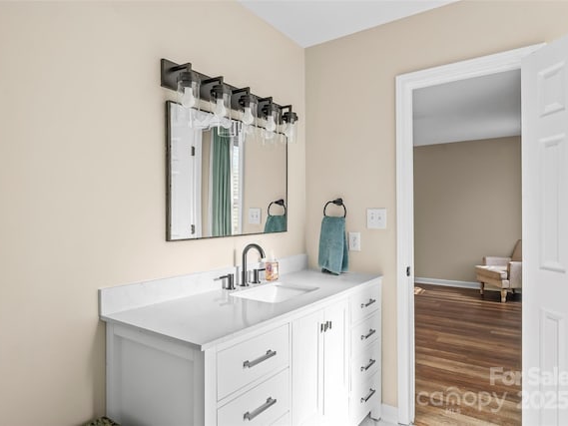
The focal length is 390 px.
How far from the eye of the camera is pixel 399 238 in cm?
234

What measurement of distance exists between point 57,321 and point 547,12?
2.55 metres

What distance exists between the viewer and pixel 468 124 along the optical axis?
5355mm

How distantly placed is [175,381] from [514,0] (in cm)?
236

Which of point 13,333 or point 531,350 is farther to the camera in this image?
point 531,350

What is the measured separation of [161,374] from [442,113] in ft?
14.7

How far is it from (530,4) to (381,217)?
1.31 metres

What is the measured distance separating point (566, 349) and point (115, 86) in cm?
218

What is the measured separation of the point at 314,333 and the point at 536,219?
3.82ft

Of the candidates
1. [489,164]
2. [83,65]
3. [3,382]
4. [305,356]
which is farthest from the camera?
[489,164]

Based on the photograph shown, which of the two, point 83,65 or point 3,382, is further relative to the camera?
point 83,65

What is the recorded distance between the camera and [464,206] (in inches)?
260

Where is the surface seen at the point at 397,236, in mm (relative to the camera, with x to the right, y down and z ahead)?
(674, 142, 2344)

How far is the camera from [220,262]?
6.65 ft

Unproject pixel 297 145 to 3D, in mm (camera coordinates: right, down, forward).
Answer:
(93, -462, 2664)

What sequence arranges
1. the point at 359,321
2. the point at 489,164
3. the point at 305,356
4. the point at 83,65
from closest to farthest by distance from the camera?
1. the point at 83,65
2. the point at 305,356
3. the point at 359,321
4. the point at 489,164

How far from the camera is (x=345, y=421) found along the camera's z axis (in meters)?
2.02

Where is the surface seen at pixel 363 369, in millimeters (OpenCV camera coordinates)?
(444, 873, 2193)

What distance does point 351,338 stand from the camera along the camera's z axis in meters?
2.07

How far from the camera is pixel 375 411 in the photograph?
237 centimetres

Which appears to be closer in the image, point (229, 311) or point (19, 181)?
point (19, 181)

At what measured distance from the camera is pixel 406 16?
233cm

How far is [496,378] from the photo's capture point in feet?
9.69
